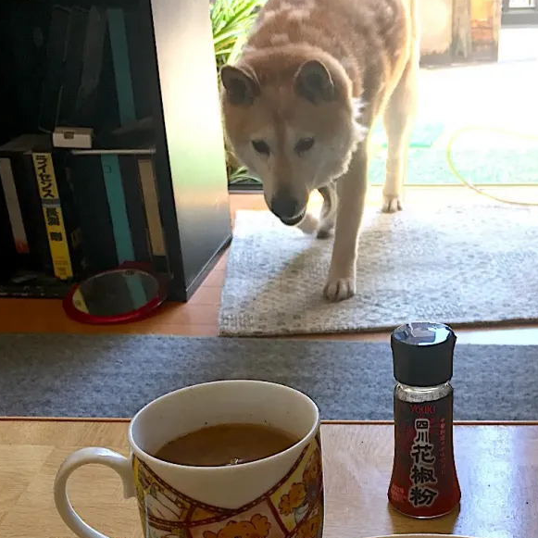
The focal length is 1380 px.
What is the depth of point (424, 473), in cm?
68.2
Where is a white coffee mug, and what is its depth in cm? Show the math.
Pixel: (213, 498)
Edges: (70, 529), (319, 453)
Size in pixels = sqrt((319 - 70)**2 + (529 - 453)**2) = 260 px
Actual size ~ 11.4 cm
Distance from the camera = focal length * actual size / size in pixels = 1380 * 11.4 / 260 = 60.5 cm
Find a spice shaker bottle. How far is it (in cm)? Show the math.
Pixel: (423, 421)
Edges: (421, 321), (423, 516)
Size in pixels = sqrt((423 - 421)**2 + (516 - 321)**2) = 195 px
Actual size ~ 9.6 cm
Distance from the camera = focal length * actual size / size in pixels = 1380 * 9.6 / 195 = 67.9 cm
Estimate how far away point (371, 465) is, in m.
0.734
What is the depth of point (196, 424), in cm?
65.8
